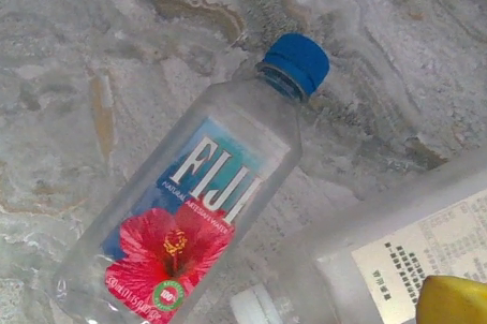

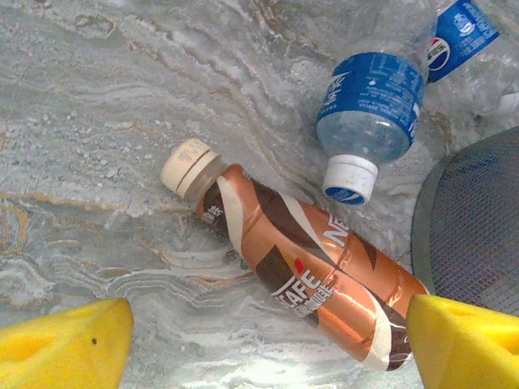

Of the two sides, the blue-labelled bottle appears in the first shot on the left.
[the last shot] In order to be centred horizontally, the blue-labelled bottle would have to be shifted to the left.
